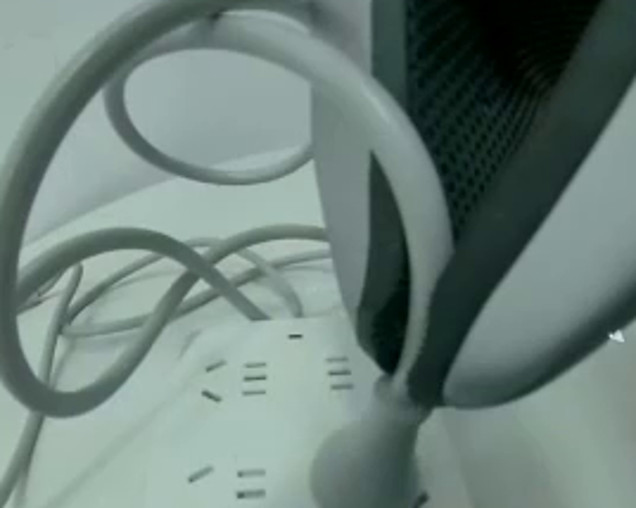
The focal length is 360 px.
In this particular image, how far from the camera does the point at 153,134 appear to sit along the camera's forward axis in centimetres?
48.0

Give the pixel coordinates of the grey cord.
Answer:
(112, 243)

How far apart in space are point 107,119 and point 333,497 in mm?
473

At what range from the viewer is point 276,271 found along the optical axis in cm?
22.7

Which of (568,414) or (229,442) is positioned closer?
(229,442)

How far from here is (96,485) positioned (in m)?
0.10

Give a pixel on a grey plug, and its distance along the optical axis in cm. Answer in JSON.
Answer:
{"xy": [366, 471], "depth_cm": 7.0}

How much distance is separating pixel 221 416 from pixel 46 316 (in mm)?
178

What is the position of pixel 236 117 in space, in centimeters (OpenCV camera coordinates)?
(-14.2, -24.6, 65.3)

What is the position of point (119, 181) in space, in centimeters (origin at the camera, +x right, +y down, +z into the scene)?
(-24.2, -10.1, 43.3)

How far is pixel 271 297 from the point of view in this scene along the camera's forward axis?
0.21 meters

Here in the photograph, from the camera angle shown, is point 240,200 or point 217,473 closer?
point 217,473

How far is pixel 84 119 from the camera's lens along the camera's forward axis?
14.78 inches

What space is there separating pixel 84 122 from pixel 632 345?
52.7 cm

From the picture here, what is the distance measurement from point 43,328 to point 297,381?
182 mm

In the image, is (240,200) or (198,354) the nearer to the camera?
(198,354)

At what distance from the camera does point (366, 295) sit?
5.9cm

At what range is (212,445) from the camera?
0.09 metres

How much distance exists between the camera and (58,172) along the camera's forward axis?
1.147 feet
